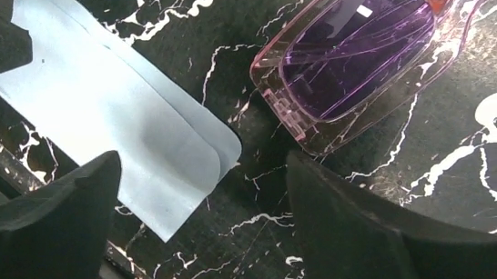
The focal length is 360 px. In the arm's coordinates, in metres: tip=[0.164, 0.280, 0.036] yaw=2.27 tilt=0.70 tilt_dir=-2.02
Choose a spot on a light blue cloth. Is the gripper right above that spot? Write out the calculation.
Light blue cloth: pixel (91, 95)
Going straight down, the gripper lands at: (218, 145)
Offset right in the picture: about -0.068 m
Offset up in the picture: about 0.020 m
Picture right, in the arm's axes = (cos(yaw), sin(yaw)) = (cos(2.27), sin(2.27)) = (-0.644, 0.765)
Picture up, in the arm's axes = (-sin(yaw), cos(yaw)) = (-0.765, -0.644)
Move = offset right * picture right + offset up * picture up = -0.068 * (-0.644, 0.765) + 0.020 * (-0.765, -0.644) = (0.028, -0.065) m
Goal = tip + move = (0.164, 0.280) + (0.028, -0.065) = (0.192, 0.215) m
Length of the move = sqrt(0.028^2 + (-0.065)^2) = 0.071 m
Lined up (within 0.02 m)? 0.071 >= 0.02, so no
